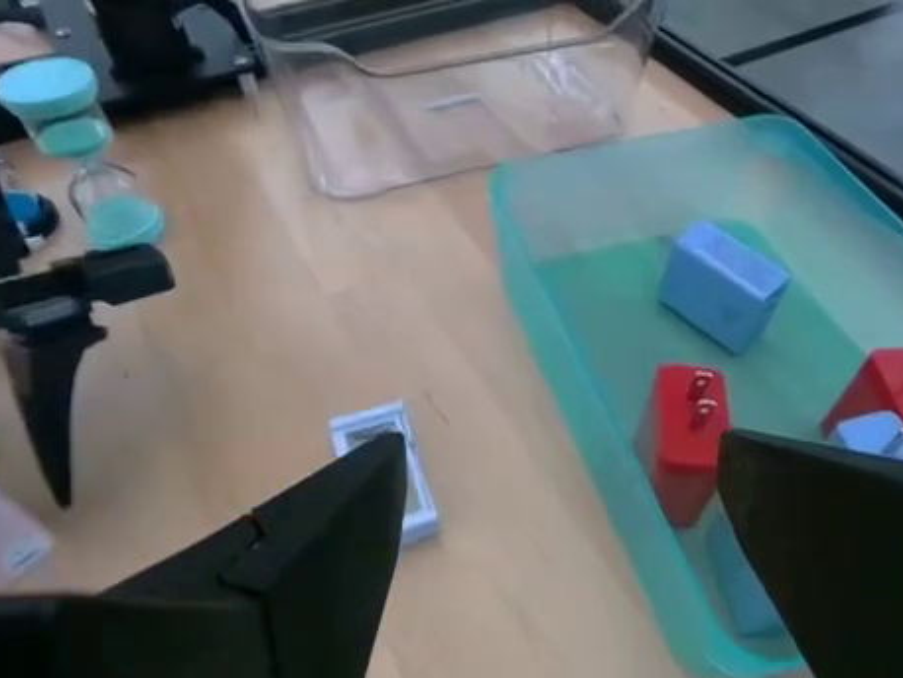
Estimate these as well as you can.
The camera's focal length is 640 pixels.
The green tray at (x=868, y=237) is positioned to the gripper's right.
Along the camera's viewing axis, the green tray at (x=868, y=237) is 32.9 centimeters out.
